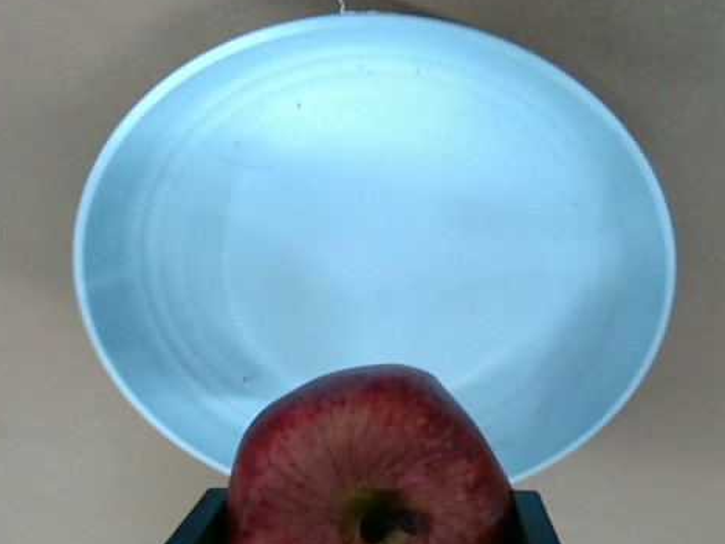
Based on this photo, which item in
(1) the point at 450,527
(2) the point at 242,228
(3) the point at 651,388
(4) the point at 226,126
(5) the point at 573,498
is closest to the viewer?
(1) the point at 450,527

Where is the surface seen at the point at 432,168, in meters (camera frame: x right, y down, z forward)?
(0.023, -0.033, 0.196)

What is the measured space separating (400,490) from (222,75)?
122 millimetres

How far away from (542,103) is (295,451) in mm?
119

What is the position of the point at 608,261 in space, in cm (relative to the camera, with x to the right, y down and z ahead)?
(8.5, -0.4, 20.2)

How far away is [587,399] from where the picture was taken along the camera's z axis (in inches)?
8.89

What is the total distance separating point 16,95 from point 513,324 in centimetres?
18.4

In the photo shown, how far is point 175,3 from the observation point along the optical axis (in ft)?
0.595

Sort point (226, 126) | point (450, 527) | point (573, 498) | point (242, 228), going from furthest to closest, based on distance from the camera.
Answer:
point (573, 498) → point (242, 228) → point (226, 126) → point (450, 527)

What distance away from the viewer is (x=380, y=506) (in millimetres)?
124

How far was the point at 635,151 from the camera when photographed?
0.170m

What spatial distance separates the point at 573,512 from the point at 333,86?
0.244 metres

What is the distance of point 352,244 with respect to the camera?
214 millimetres

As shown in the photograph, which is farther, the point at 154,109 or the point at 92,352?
the point at 92,352

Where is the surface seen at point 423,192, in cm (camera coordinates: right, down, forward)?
(2.1, -2.6, 20.1)

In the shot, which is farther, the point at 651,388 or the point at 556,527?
the point at 556,527

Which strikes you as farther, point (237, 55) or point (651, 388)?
point (651, 388)

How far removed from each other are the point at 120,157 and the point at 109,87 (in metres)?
0.028

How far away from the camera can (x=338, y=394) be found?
13.4 cm

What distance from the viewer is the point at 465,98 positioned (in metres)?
0.180

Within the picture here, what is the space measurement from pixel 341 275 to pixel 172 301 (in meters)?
0.062

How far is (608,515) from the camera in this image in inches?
11.75

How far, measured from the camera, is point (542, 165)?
0.622ft
